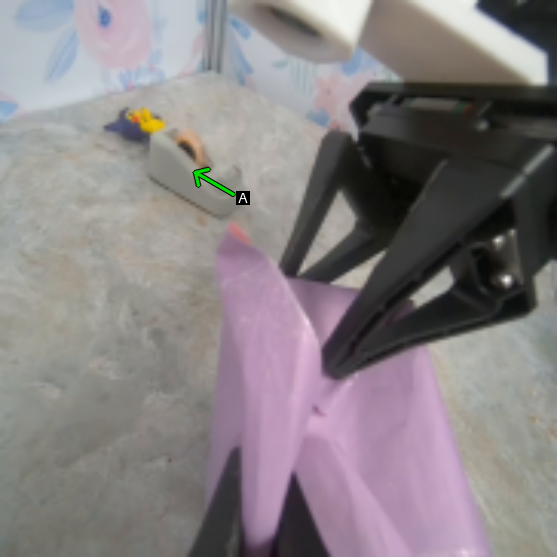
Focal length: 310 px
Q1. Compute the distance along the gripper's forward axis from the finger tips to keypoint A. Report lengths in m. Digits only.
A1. 0.317

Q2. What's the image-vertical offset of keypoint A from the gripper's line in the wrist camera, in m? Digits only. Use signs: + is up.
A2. 0.034

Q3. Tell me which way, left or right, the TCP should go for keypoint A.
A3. left

